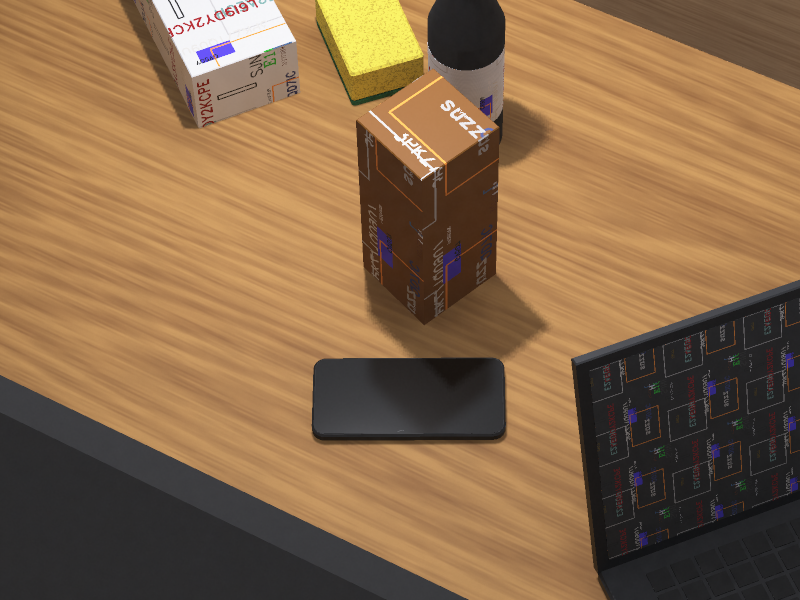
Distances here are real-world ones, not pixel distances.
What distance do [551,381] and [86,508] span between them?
568 millimetres

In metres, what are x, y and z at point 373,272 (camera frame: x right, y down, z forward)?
(-0.021, -0.021, 1.904)

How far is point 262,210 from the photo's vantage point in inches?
76.69

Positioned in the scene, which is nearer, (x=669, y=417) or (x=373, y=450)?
(x=669, y=417)

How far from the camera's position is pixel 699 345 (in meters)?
1.650

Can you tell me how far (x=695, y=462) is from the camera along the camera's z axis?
5.626ft

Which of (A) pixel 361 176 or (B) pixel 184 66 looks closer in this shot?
(A) pixel 361 176

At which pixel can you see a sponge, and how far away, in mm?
[370, 46], 1989 mm

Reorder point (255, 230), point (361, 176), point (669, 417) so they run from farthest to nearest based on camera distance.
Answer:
1. point (255, 230)
2. point (361, 176)
3. point (669, 417)

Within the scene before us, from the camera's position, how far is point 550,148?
1.978 m

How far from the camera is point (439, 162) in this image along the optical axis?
68.44 inches

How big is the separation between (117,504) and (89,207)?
648 mm

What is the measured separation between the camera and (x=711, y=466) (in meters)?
1.723

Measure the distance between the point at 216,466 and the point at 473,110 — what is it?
1.070 ft

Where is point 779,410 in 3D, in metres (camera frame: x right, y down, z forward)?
(0.266, 0.078, 1.714)

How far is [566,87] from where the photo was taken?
2.014 metres

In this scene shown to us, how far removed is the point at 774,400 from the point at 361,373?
324mm

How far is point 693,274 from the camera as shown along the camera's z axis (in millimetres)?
1905
